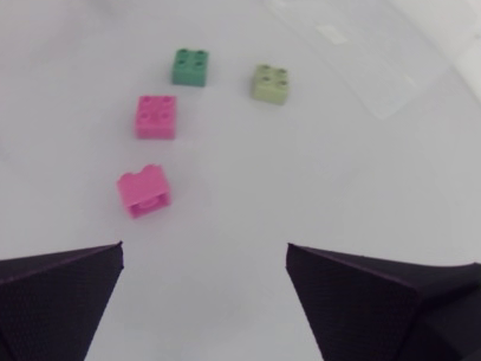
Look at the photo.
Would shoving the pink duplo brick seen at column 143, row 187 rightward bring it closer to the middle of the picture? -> Yes.
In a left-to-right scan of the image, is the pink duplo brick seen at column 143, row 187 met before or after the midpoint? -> Before.
